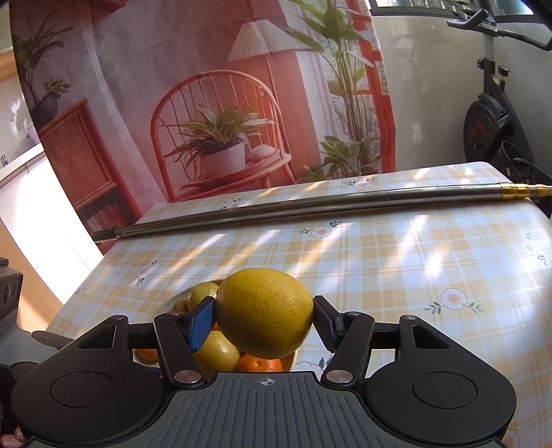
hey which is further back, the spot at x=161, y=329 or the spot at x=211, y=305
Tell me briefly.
the spot at x=211, y=305
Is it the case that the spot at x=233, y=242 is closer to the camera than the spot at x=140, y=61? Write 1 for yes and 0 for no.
1
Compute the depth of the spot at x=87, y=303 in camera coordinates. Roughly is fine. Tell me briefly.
410mm.
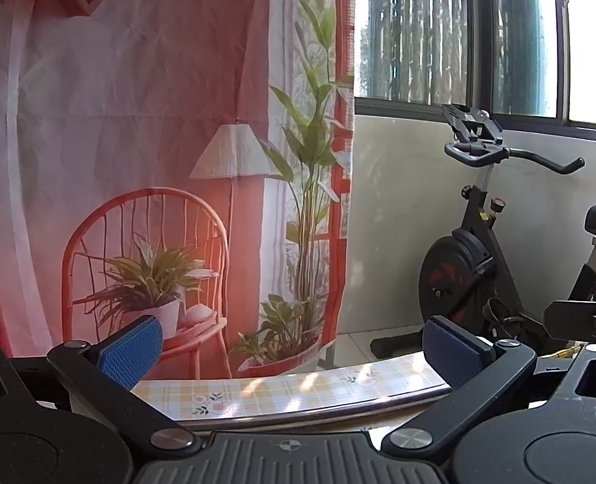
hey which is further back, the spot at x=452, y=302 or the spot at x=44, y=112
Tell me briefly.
the spot at x=452, y=302
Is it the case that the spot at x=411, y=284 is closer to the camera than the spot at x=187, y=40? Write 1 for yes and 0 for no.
0
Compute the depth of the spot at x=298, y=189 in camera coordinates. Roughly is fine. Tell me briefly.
1108mm.
